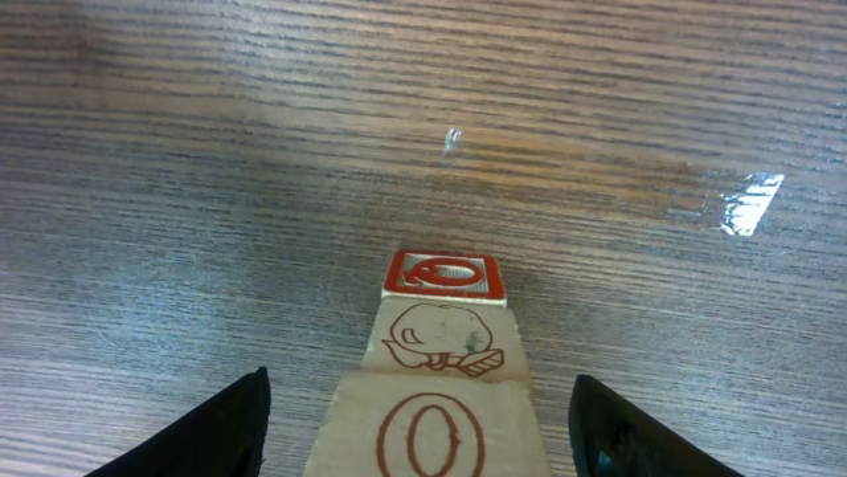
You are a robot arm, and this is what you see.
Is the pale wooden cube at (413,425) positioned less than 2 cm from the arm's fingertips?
no
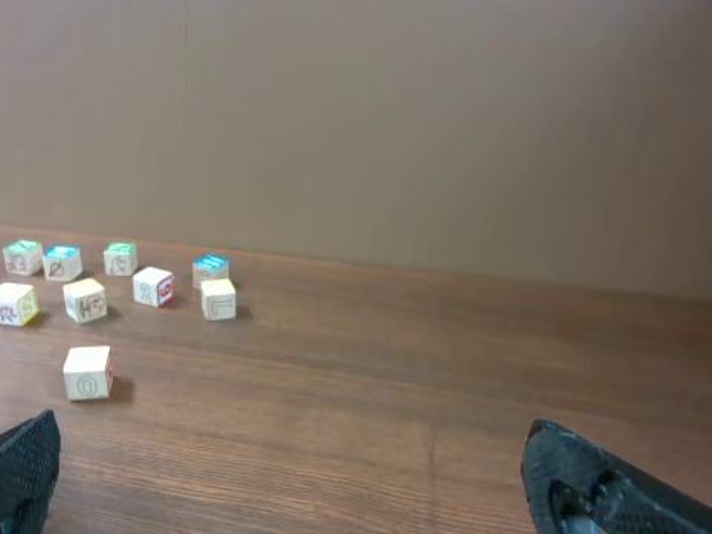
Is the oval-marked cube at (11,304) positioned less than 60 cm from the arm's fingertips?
yes
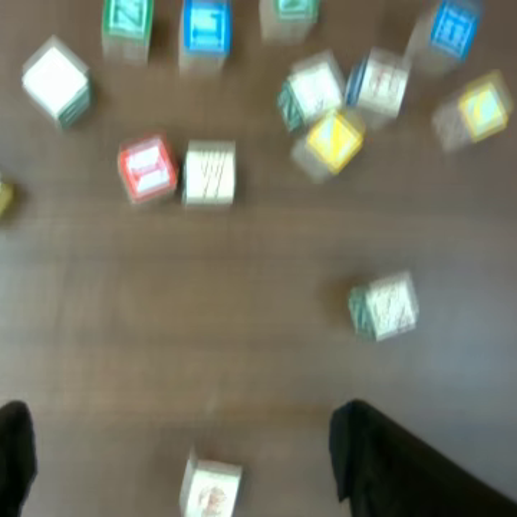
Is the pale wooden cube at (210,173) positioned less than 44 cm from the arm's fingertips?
yes
